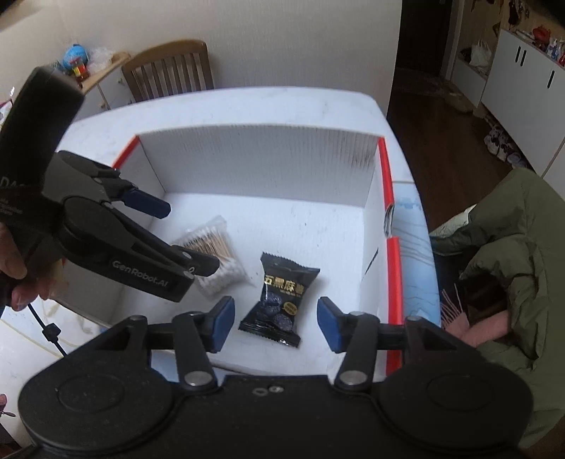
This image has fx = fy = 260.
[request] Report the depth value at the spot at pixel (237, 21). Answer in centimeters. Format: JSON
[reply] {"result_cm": 82.2}
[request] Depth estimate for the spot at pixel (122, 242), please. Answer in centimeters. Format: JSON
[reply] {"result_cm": 11.7}
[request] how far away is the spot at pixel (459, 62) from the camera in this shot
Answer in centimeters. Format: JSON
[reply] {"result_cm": 168.5}
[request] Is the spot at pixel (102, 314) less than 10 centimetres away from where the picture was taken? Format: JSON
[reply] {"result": false}
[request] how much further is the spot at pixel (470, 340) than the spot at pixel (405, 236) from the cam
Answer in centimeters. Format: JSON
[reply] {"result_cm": 10.6}
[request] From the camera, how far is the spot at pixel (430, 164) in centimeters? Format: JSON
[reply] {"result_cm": 137.2}
